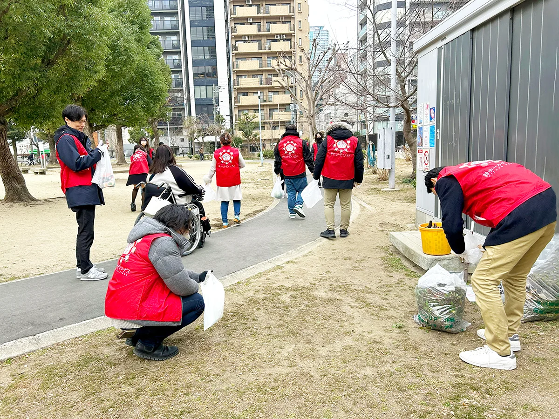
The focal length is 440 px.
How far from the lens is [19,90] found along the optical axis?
11258 millimetres

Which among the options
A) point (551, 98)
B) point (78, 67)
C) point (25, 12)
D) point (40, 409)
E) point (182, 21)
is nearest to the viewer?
point (40, 409)

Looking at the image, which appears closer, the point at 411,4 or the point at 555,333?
the point at 555,333

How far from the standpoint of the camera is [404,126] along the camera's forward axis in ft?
48.4

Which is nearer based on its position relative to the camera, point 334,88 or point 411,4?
point 411,4

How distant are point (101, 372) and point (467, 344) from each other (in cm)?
266

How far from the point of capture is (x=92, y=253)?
22.2 feet

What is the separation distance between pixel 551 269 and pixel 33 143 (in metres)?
56.5

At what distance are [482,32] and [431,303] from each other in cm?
328

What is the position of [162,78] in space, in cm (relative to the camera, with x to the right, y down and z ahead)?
(-621, -695, 2331)

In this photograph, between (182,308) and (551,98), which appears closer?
(182,308)

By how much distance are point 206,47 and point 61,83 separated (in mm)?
55192

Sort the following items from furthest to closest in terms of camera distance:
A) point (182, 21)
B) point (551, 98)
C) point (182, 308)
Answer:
point (182, 21) → point (551, 98) → point (182, 308)

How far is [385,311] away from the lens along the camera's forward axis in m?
3.96

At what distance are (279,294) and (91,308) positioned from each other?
1.87 meters

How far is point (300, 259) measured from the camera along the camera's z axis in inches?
227

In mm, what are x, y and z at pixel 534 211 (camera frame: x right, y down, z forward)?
(1560, 10, 2684)

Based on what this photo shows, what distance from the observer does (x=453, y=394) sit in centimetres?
261

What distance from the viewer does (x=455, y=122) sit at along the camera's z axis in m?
5.58

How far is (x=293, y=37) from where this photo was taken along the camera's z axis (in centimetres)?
5794

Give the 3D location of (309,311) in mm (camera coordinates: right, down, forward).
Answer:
(272, 940, 4027)

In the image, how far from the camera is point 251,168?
96.3 ft

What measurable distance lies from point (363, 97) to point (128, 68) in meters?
9.94
